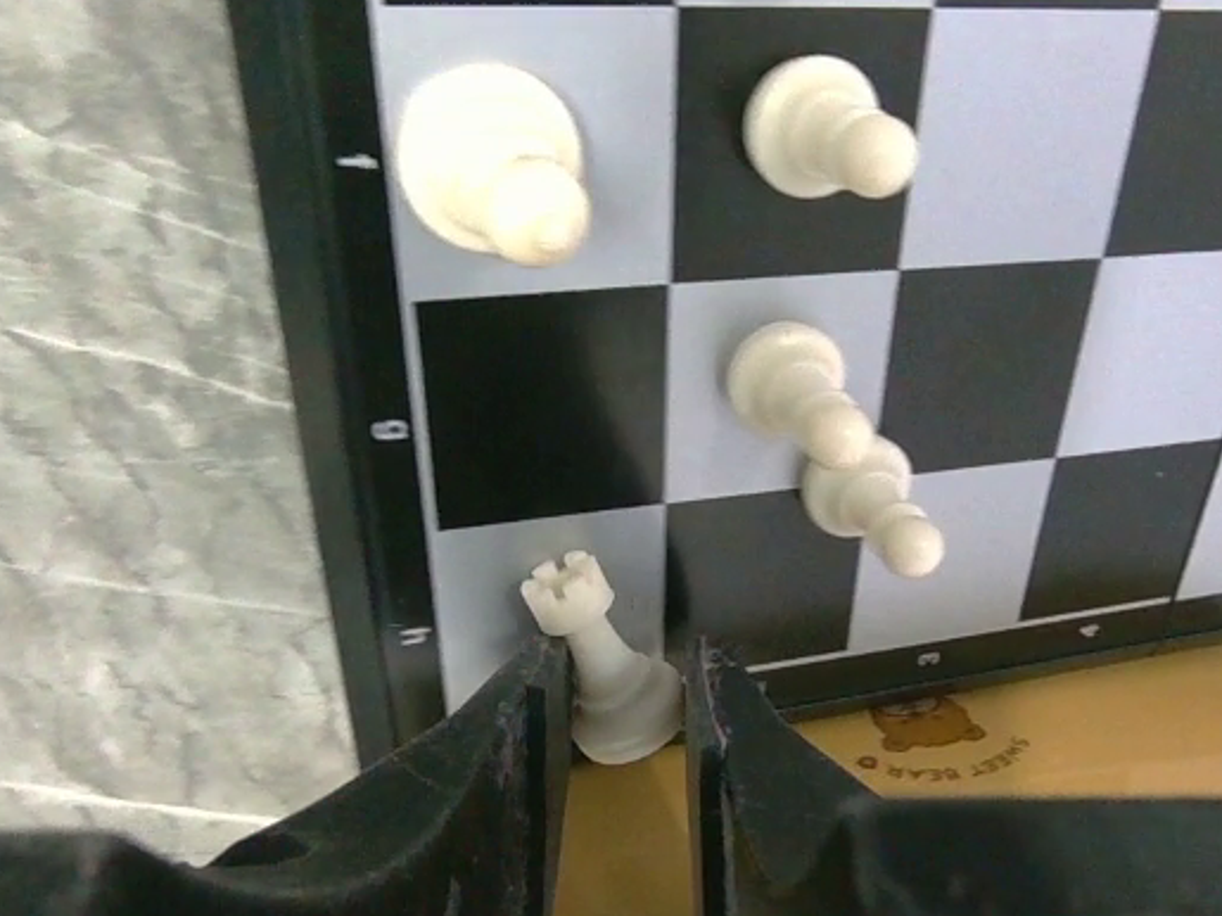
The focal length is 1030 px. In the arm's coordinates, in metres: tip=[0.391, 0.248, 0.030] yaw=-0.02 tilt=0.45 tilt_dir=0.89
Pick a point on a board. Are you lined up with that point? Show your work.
Board: at (1218, 361)
Going straight down, the gripper lands at: (624, 642)
Gap right in the image: about 0.096 m
Gap up in the image: about 0.032 m
Image right, in the arm's axes = (cos(yaw), sin(yaw)) = (cos(-0.02), sin(-0.02)) = (1.000, -0.020)
Image up, in the arm's axes = (-sin(yaw), cos(yaw)) = (0.020, 1.000)
Move = gap right * image right + gap up * image up = 0.096 * (1.000, -0.020) + 0.032 * (0.020, 1.000) = (0.097, 0.030) m
Goal = tip + move = (0.391, 0.248) + (0.097, 0.030) = (0.488, 0.278) m
Distance to move = sqrt(0.097^2 + 0.030^2) = 0.102 m
Lined up (within 0.02 m)? 0.102 >= 0.02, so no
